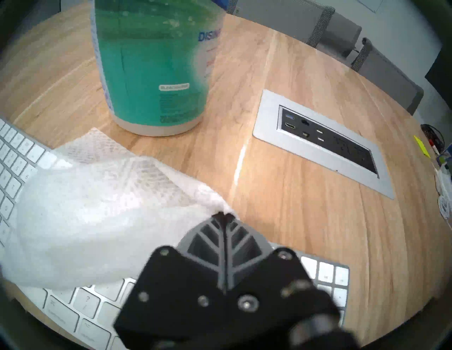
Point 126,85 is 5.7 centimetres above the table.
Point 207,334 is 8.5 centimetres above the table.
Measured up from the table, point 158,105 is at 4.2 centimetres.
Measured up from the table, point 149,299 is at 7.4 centimetres.
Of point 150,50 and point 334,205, point 334,205 is lower.
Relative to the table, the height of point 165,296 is 7.5 centimetres.
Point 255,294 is 8.2 centimetres above the table.
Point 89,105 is 0.0 centimetres above the table.
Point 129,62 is 7.6 centimetres above the table.
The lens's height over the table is 13.8 centimetres.
